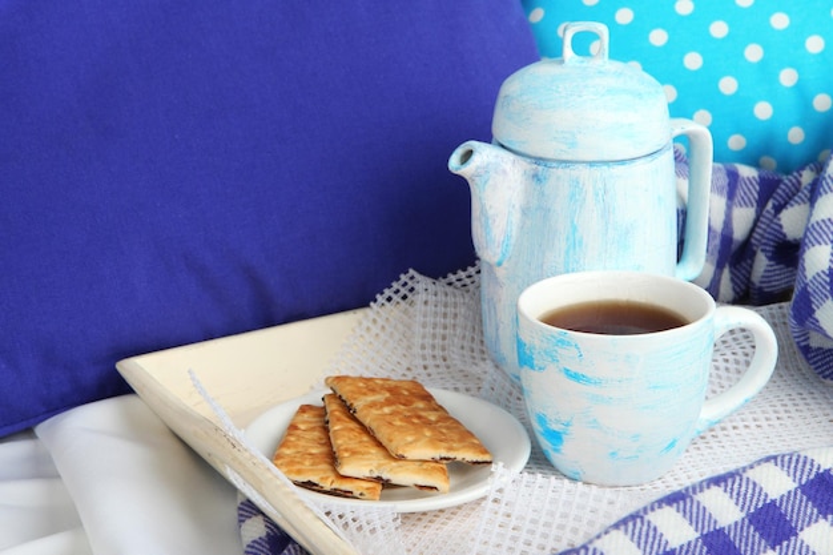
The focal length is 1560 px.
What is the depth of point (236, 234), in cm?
84.3
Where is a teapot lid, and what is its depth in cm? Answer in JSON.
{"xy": [582, 107], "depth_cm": 73.7}
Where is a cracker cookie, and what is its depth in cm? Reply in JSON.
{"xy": [407, 419], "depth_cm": 73.7}
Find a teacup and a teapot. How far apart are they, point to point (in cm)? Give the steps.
Teacup: at (627, 371), depth ≈ 67.9 cm
Teapot: at (579, 181), depth ≈ 74.6 cm
Gap in the image plane ≈ 8.8 cm
Depth gap = 74.6 - 67.9 = 6.7 cm
Straight-line distance = sqrt(gap in the image plane^2 + depth gap^2) = sqrt(8.8^2 + 6.7^2) = 11.1 cm
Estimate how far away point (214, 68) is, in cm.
83.7
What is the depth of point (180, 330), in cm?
84.1
